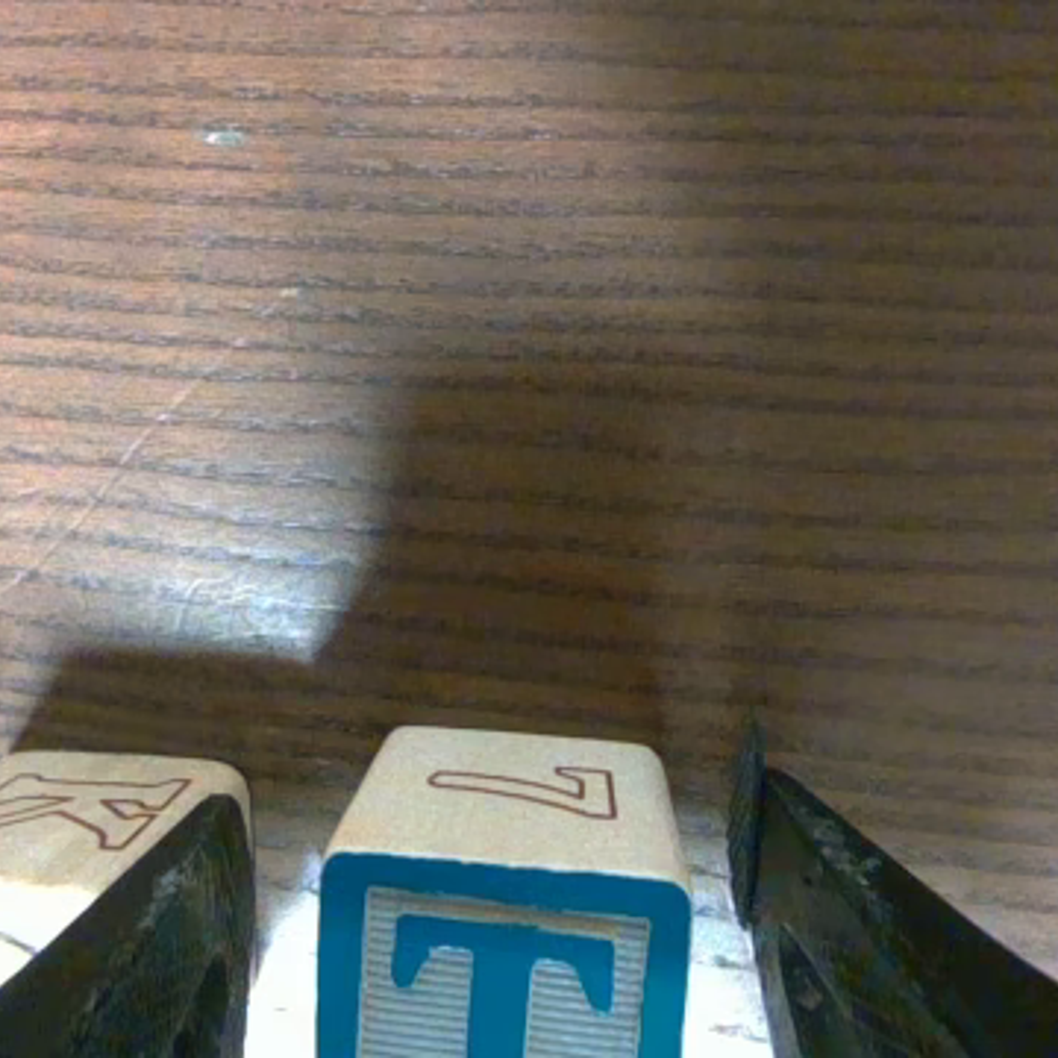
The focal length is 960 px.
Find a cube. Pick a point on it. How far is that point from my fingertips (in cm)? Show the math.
Where the fingertips would meet: at (474, 875), depth ≈ 9.5 cm
Cube: at (506, 906), depth ≈ 7.4 cm
Forward = object depth - fingertip depth = 7.4 - 9.5 = -2.1 cm
Right of the fingertips ≈ 0.3 cm
Down from the fingertips ≈ -0.5 cm
Straight-line distance = √(forward² + right² + down²) = √((-2.1)² + 0.3² + (-0.5)²) = 2.2 cm
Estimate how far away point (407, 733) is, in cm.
10.2
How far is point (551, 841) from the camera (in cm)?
7.8
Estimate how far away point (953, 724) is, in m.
0.098
